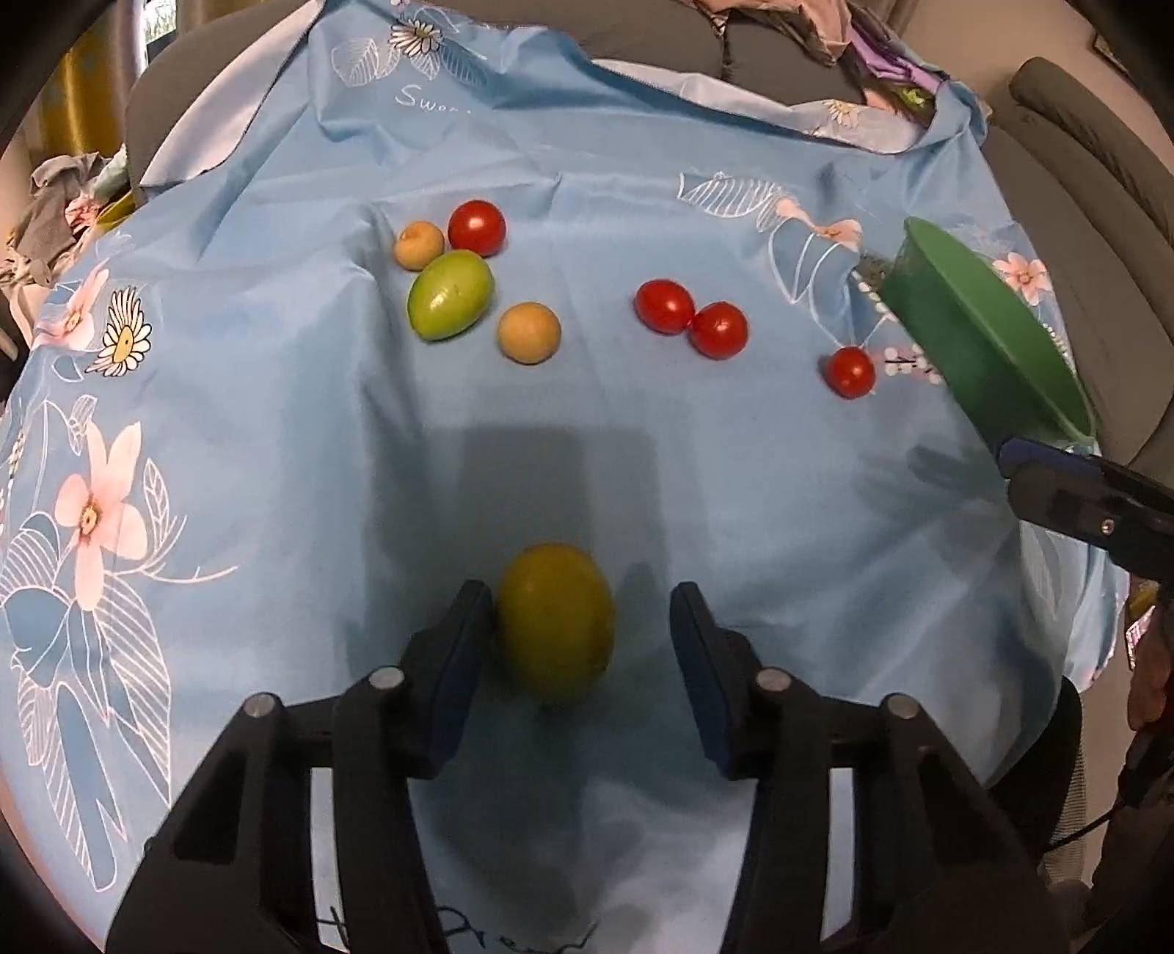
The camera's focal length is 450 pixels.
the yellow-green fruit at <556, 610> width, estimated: 3.0 centimeters.
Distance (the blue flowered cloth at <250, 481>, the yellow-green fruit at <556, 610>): 12.7 centimeters.
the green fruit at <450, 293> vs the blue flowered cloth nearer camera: The blue flowered cloth.
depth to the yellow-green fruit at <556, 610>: 11.0 centimeters.
